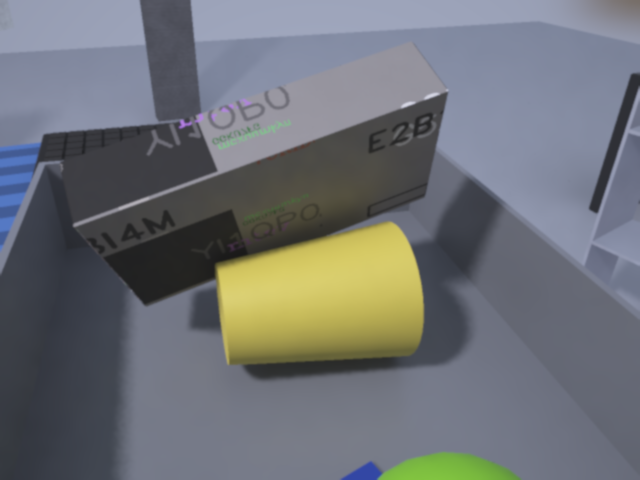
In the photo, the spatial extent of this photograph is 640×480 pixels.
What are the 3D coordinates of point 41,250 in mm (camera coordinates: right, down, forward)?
(-181, 7, 351)

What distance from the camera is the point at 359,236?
30.0cm

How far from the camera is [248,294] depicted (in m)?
0.274

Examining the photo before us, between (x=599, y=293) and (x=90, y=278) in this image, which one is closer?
(x=599, y=293)

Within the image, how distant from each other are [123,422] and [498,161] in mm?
2260

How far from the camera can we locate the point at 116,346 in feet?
1.088

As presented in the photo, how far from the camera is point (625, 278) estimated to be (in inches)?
62.20

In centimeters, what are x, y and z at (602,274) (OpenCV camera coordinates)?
(71.1, 8.7, 135.9)

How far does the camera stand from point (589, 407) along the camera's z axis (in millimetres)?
291

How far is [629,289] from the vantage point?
1.533 meters

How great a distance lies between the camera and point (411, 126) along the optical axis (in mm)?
272

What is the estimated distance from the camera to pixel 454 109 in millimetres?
2940

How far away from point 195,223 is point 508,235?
0.198 meters

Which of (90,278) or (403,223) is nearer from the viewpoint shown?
(90,278)

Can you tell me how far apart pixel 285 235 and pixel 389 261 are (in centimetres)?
6.4

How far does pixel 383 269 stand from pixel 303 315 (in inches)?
1.91

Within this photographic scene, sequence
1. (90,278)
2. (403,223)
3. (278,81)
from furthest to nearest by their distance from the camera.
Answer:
(278,81) > (403,223) > (90,278)
